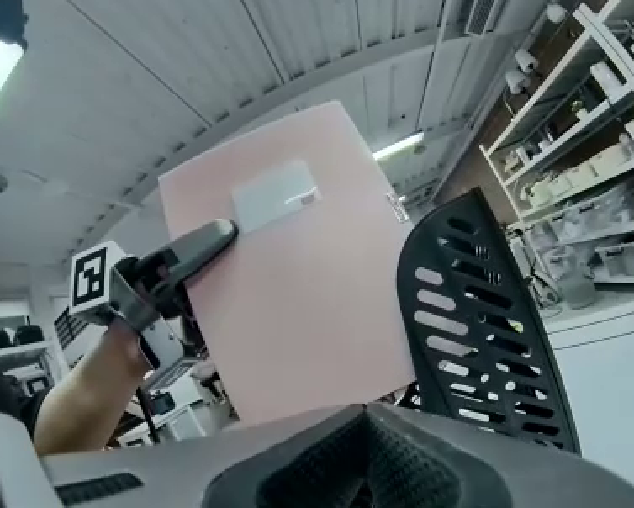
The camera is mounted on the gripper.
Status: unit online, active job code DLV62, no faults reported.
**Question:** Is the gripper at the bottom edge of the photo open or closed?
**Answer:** The jaws at the bottom edge look closed or nearly closed.

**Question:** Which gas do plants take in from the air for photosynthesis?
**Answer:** Carbon dioxide

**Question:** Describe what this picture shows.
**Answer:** A flat pink folder with a pale label is held up by a gripper worn on someone's arm, next to a black slotted object, in a room with a white ceiling and shelves.

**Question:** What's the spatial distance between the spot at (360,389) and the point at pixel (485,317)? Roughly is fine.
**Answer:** Best guess: 134 millimetres.

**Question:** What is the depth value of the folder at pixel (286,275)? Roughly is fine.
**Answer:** I'd estimate 250 millimetres.

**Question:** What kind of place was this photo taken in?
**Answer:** A workshop or lab with shelves

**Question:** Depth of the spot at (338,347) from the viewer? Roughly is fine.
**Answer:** Around 231 millimetres.

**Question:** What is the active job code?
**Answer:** DLV62

